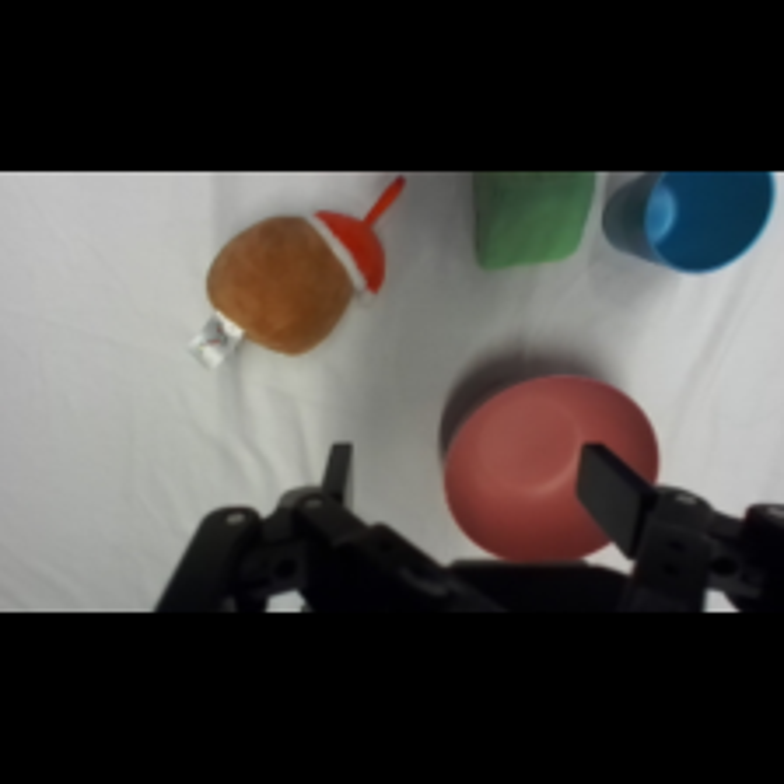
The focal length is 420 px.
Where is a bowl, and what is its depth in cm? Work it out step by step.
Pixel: (547, 463)
Edges: (483, 548), (610, 385)
Size in the image = sqrt((610 - 483)^2 + (548 - 385)^2) = 207 px
Real size ≈ 18.4 cm
Depth = focal length * real size / size in the image = 420 * 18.4 / 207 = 37.3 cm
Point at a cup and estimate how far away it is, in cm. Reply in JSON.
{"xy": [694, 215], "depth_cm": 32.5}
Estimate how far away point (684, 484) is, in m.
0.427
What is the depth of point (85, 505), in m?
0.444
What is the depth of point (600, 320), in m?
0.376
